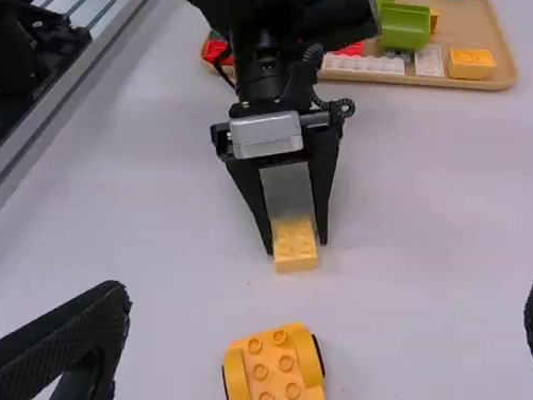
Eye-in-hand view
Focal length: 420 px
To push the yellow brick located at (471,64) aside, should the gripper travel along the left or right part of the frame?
Right.

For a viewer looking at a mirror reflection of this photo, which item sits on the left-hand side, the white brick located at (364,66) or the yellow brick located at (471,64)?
The yellow brick.

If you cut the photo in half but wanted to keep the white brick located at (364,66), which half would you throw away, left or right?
Left.

